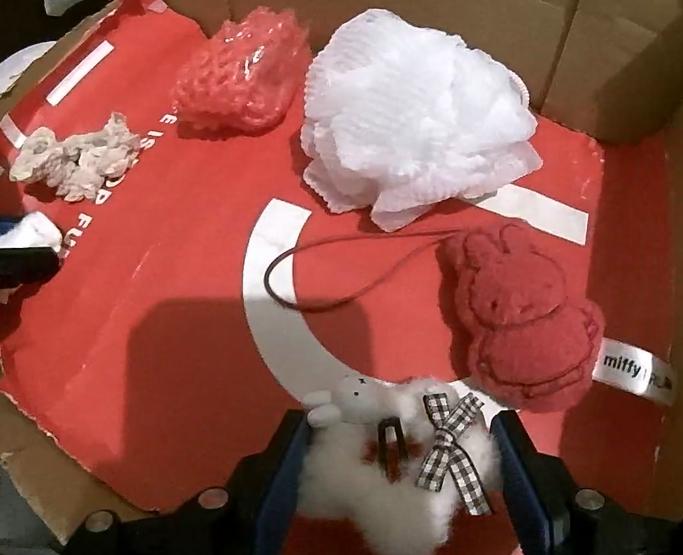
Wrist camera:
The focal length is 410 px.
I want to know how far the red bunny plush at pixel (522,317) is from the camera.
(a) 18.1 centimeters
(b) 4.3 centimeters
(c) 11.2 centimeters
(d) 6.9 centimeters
c
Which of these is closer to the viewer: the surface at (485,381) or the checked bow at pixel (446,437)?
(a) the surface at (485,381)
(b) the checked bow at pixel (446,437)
b
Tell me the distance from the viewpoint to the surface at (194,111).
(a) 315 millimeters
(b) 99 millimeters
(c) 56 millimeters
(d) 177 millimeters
d
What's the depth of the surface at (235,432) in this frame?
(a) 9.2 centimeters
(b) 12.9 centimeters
b
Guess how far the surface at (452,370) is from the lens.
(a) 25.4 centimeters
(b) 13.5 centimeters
b
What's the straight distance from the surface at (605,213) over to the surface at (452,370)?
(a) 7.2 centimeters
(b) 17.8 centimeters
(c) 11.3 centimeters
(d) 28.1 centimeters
c
